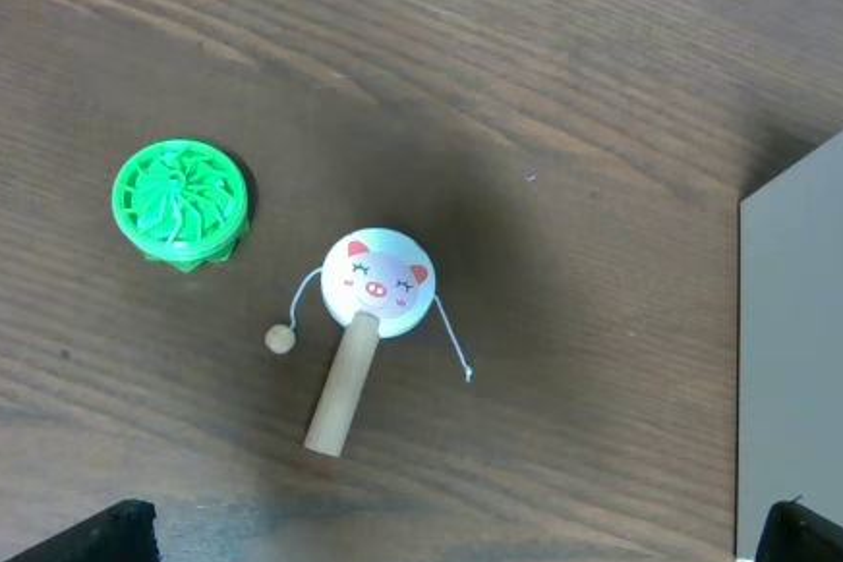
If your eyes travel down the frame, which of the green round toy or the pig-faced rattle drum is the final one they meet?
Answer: The pig-faced rattle drum.
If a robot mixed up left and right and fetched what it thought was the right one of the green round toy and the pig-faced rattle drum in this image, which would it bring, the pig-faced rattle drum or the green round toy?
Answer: The green round toy.
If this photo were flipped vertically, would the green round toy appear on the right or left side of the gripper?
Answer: Left.
